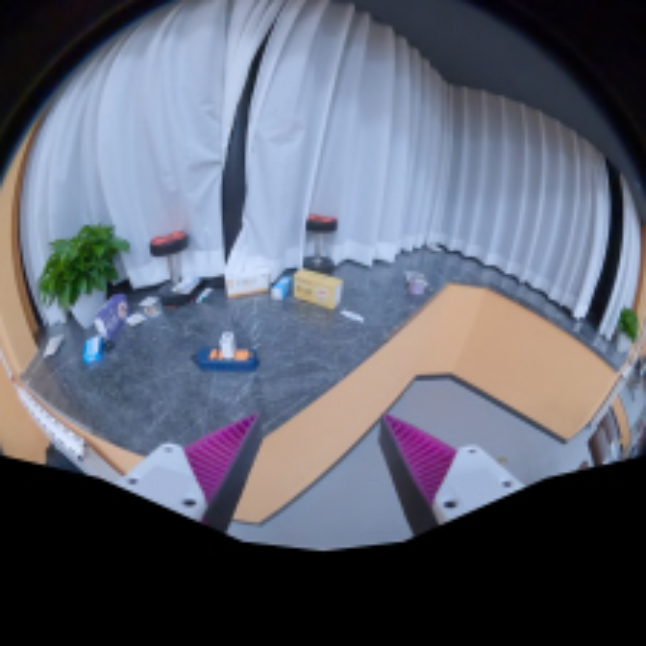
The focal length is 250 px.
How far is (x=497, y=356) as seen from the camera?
146.5 cm

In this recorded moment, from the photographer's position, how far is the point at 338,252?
125.2 centimetres

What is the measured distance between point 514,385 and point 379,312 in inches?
54.69

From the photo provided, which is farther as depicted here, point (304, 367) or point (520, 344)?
point (520, 344)

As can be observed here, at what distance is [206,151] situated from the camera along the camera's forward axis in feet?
2.074

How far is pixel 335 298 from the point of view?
0.913 metres

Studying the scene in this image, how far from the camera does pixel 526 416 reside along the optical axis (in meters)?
1.402

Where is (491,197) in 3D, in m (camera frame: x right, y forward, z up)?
(1.264, 1.396, 0.935)

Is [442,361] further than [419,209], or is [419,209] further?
[442,361]

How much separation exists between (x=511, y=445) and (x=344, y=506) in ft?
4.256

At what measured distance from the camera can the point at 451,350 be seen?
1670mm

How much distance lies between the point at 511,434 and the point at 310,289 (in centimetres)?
180.2

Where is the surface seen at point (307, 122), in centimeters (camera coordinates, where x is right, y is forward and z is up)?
(-5.9, 70.1, 72.7)

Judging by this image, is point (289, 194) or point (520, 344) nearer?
point (289, 194)

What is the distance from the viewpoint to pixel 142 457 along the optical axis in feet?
1.235

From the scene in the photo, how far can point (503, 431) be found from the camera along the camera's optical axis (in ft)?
4.515

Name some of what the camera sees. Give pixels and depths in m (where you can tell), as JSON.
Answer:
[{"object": "tan box", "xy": [318, 289], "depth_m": 0.918}, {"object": "green plant", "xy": [85, 266]}]

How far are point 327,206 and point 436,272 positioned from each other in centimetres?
76.9
